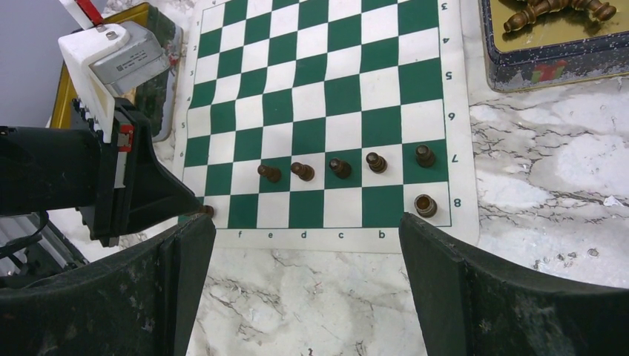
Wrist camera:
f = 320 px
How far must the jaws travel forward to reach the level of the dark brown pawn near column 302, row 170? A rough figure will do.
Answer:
The dark brown pawn near column 302, row 170 lies ahead of the gripper tips, along the gripper axis, by 5 in.
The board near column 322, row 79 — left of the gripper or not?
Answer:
no
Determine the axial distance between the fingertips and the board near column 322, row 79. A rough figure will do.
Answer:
Counting only the direction the gripper points, the board near column 322, row 79 is ahead of the jaw tips by 8 in.
